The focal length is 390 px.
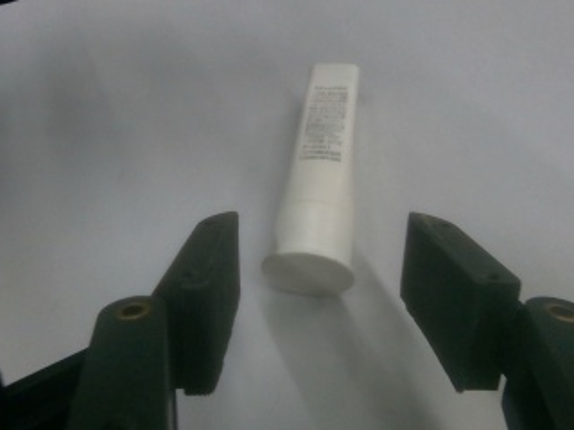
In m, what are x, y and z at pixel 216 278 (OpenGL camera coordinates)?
(-0.014, -0.012, -0.075)

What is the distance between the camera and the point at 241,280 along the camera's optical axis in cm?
12.6

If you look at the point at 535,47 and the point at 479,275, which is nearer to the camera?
the point at 479,275

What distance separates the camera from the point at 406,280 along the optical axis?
0.103m

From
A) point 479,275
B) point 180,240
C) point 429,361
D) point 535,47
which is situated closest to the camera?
point 479,275

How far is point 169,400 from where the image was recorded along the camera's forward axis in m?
0.050

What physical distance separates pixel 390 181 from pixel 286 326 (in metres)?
0.065

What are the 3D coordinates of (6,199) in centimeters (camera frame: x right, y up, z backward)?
(-11.1, 0.6, -15.3)

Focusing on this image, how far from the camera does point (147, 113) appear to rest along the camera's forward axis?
174 mm

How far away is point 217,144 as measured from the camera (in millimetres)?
160

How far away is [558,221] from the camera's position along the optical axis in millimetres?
128

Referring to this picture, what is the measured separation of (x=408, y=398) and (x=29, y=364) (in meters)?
0.110

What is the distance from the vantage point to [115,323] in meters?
0.062

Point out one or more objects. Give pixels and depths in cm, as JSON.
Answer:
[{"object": "tube", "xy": [323, 169], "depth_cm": 12.0}]

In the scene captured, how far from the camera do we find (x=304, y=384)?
0.107 metres

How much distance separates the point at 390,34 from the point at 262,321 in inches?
6.00

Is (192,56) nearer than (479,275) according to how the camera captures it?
No

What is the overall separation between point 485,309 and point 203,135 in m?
0.128
